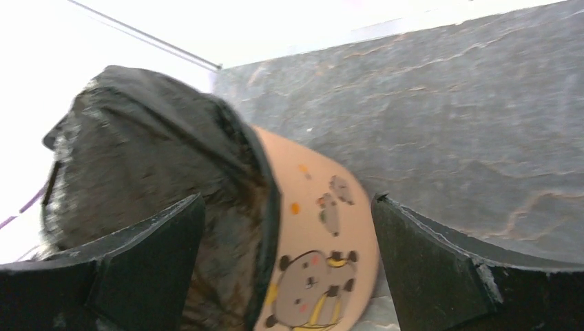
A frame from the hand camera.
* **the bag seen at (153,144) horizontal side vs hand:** left
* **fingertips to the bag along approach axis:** 2.0 centimetres
